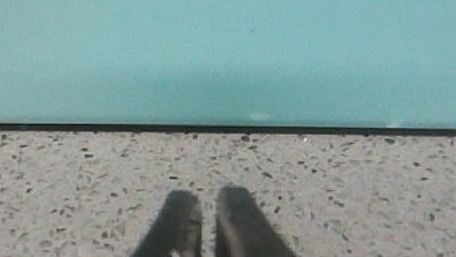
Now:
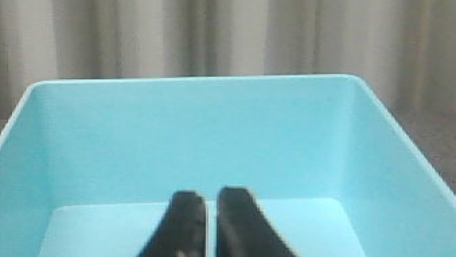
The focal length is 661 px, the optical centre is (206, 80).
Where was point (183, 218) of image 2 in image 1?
on the gripper
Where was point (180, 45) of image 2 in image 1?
out of view
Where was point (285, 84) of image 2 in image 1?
out of view
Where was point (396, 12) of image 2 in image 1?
out of view
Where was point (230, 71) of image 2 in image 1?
out of view
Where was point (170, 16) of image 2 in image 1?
out of view
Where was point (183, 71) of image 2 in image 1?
out of view
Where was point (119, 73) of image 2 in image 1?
out of view
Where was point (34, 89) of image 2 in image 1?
out of view
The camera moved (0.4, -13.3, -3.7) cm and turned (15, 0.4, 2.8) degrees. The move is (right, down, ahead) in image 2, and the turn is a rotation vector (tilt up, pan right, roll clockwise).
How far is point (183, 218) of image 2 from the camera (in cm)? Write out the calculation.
Same point in image 1: it moves with the camera, so can't triangulate
Depth: about 9.8 cm
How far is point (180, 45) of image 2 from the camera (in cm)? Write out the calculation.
Same point in image 1: out of view, so can't triangulate
Depth: about 68.1 cm
